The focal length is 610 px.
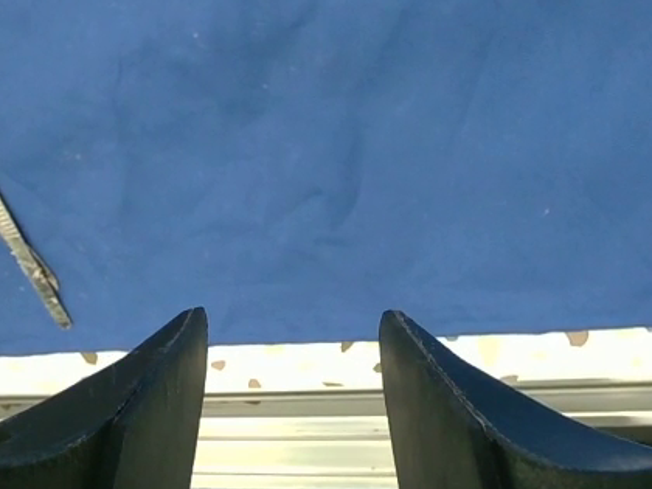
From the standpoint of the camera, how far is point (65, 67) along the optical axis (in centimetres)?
28.2

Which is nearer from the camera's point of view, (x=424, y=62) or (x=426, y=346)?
(x=426, y=346)

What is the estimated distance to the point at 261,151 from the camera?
0.291 m

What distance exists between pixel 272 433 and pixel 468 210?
187mm

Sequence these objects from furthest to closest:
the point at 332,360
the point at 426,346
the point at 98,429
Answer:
1. the point at 332,360
2. the point at 426,346
3. the point at 98,429

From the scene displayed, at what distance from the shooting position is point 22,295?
0.351 meters

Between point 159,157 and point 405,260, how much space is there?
13.2 centimetres

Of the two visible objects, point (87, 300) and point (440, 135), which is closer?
point (440, 135)

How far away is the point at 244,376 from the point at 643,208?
0.745ft

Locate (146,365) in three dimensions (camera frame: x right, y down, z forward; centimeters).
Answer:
(-3.1, 2.1, 10.3)

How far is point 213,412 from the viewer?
37.6cm

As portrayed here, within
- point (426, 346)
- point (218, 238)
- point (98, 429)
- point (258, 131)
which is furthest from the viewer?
point (218, 238)

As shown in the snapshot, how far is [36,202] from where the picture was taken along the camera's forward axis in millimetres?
319

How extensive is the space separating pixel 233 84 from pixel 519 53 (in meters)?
0.124

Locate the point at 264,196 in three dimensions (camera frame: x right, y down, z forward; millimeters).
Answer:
(-31, -24, 302)

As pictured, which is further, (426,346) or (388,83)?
(388,83)

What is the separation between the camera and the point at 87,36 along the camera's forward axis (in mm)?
275

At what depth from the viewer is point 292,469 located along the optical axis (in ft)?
1.261

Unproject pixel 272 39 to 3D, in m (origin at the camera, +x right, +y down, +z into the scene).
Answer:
(-0.023, -0.089, 0.265)

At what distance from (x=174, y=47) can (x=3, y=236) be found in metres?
0.152

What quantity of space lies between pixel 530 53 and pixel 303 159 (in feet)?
0.354

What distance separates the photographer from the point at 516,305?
302 millimetres

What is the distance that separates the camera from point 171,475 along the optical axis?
10.8cm
